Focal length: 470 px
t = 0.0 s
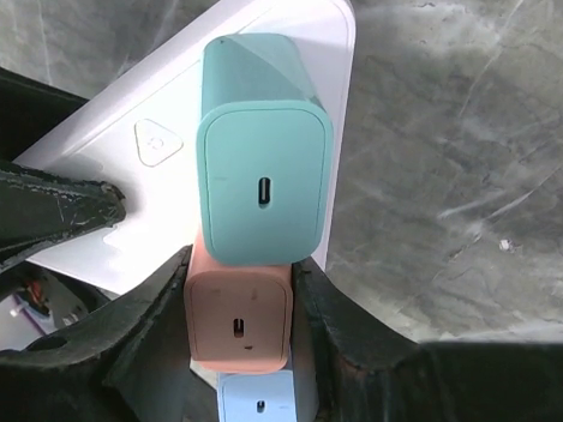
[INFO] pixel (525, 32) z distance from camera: 125 mm
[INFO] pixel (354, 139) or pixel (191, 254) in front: pixel (191, 254)
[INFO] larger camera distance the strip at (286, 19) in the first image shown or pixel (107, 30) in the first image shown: pixel (107, 30) in the first image shown
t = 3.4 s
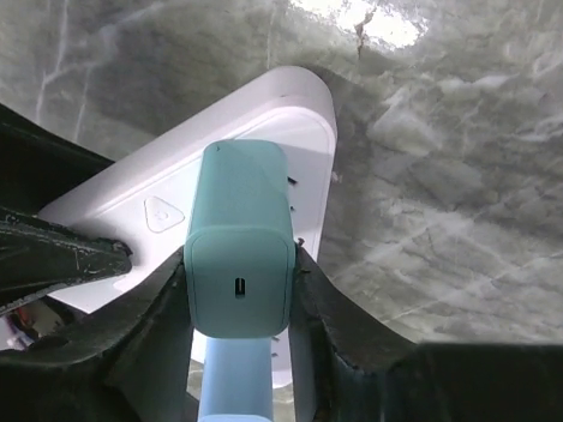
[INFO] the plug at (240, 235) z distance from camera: 117 mm
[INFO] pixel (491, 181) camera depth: 154 mm
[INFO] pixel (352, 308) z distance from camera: 94 mm
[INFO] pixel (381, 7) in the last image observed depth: 142 mm
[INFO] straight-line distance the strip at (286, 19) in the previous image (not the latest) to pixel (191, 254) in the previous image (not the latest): 68 mm
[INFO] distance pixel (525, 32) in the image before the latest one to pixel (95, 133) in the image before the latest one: 120 mm
